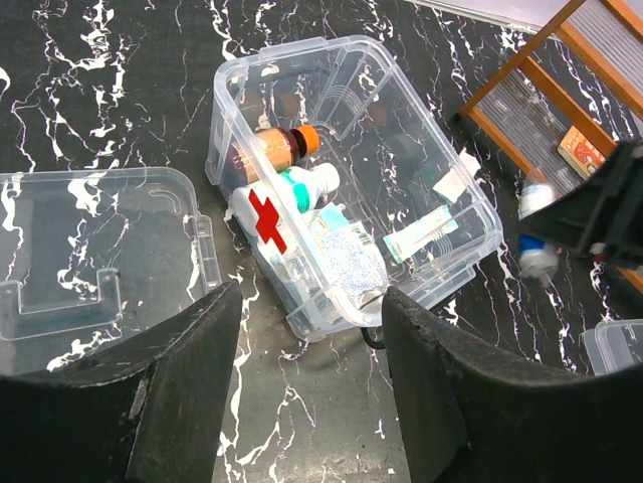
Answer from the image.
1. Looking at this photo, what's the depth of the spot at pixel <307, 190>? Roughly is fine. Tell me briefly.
Along the camera's viewing axis, the spot at pixel <307, 190> is 0.36 m out.
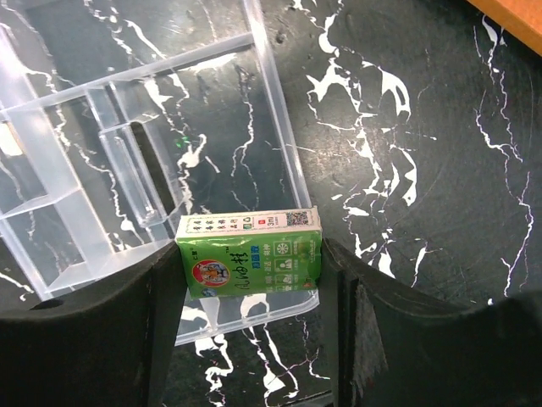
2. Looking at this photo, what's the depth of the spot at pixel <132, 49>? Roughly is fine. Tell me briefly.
Along the camera's viewing axis, the spot at pixel <132, 49> is 0.16 m out.
